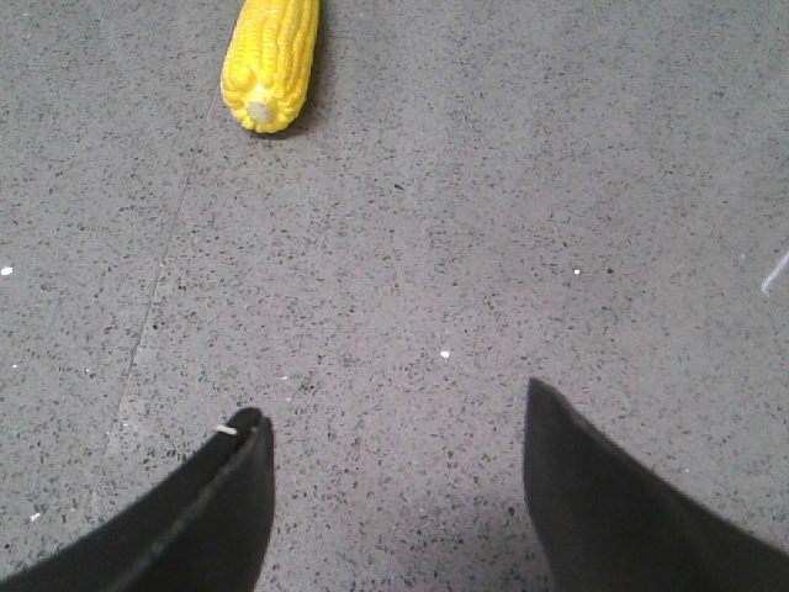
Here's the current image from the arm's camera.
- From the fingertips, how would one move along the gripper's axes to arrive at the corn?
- 8 centimeters left, 6 centimeters up, 27 centimeters forward
